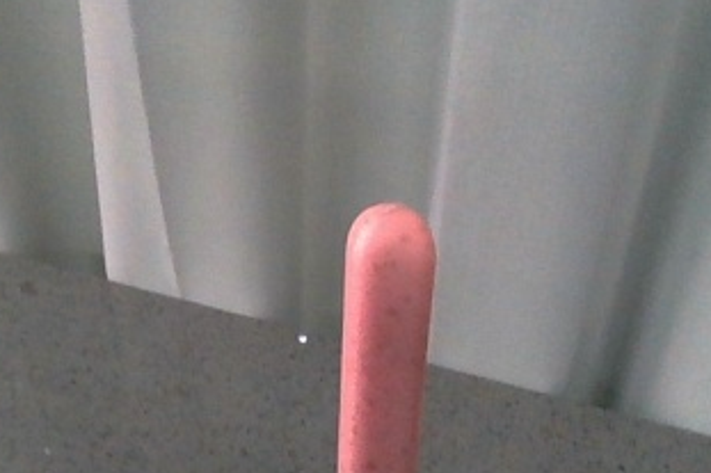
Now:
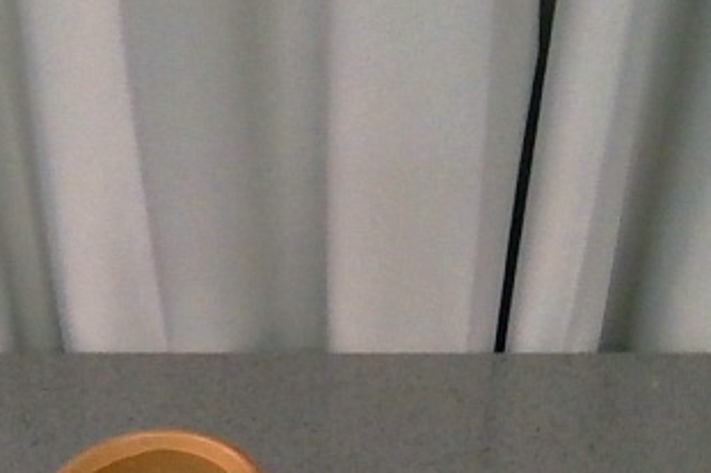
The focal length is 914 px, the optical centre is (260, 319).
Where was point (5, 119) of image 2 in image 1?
[673, 82]
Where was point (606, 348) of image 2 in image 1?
out of view
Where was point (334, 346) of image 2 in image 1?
out of view
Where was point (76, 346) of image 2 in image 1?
[660, 410]
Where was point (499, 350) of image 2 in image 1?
out of view
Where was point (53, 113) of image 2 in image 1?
out of view
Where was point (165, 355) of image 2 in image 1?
out of view
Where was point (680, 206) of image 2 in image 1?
out of view
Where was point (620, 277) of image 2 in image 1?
out of view
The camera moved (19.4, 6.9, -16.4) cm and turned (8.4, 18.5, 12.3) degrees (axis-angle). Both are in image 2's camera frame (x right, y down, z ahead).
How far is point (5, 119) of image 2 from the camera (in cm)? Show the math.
Match in image 1: (673, 82)
Lens distortion: small
Corrected for the turn = (673, 82) rotated by (-8.4, -18.5, -12.3) degrees = (309, 190)
Disparity in x = 309 - 5 = 304 px
Pixels from centre = 309 - 260 = 49 px
Depth = (focal length × move right - pixels from centre × move ahead) / disparity = (914 × 19.4 - 49 × (-16.4)) / 304 = (17731.6 - (-803.6)) / 304 = 18535.2 / 304 = 61.0 cm
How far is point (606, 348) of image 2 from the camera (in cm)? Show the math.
Match in image 1: out of view, so can't triangulate
Estimated depth ≈ 66.3 cm
